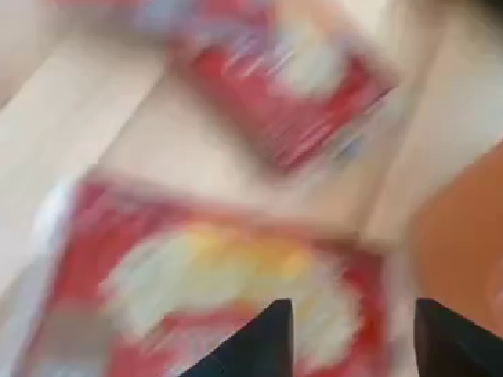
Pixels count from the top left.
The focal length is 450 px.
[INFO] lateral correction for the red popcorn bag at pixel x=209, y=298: Left.
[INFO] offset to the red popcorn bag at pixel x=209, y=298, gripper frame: 59 mm to the left, 40 mm down and 82 mm forward.
